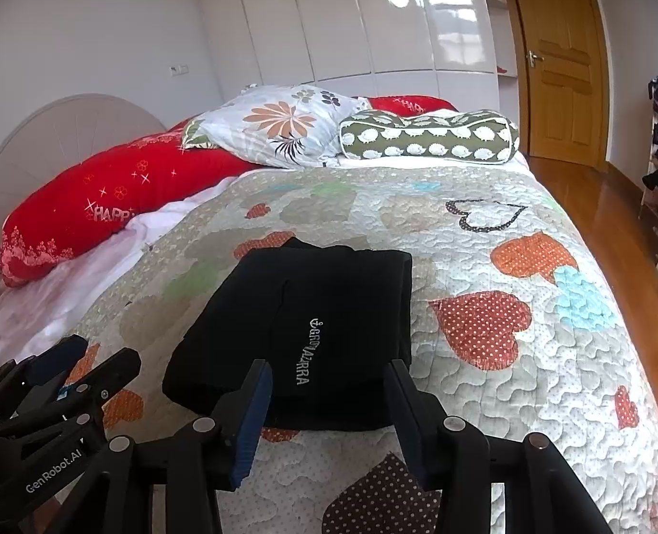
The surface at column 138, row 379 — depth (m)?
0.249 metres
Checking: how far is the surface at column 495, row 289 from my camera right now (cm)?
25.4 centimetres
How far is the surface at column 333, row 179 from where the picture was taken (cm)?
56.7 centimetres
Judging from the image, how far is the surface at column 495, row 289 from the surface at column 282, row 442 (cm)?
23.2 centimetres
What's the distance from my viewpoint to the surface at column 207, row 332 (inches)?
8.8 inches
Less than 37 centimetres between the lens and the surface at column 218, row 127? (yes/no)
No
